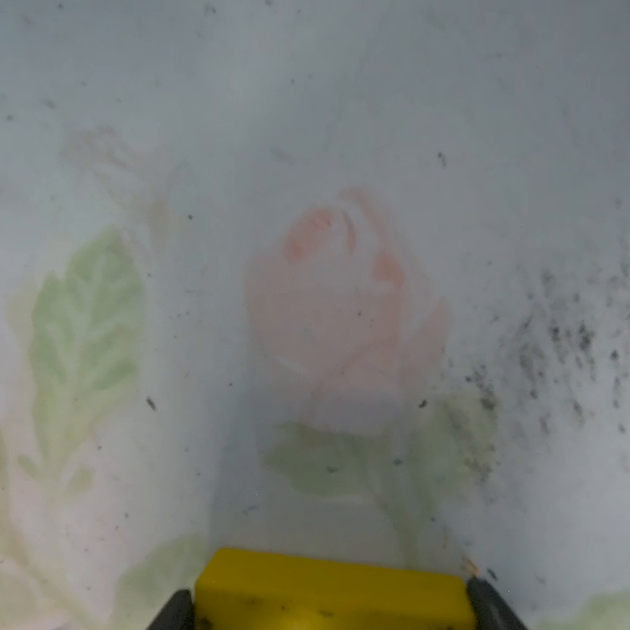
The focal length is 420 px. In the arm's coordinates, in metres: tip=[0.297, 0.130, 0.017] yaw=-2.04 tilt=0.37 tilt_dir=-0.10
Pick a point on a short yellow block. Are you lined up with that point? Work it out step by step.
Short yellow block: at (332, 624)
Spot straight below the gripper: (318, 598)
Gap right in the image: about 0.004 m
Gap up in the image: about 0.003 m
Image right, in the arm's axes = (cos(yaw), sin(yaw)) = (cos(-2.04), sin(-2.04)) = (-0.452, -0.892)
Image up, in the arm's axes = (-sin(yaw), cos(yaw)) = (0.892, -0.452)
Move = gap right * image right + gap up * image up = 0.004 * (-0.452, -0.892) + 0.003 * (0.892, -0.452) = (0.001, -0.005) m
Target = tip + move = (0.297, 0.130) + (0.001, -0.005) = (0.298, 0.125) m
Length of the move = sqrt(0.001^2 + (-0.005)^2) = 0.005 m
Lined up (within 0.02 m)? 0.005 < 0.02, so yes
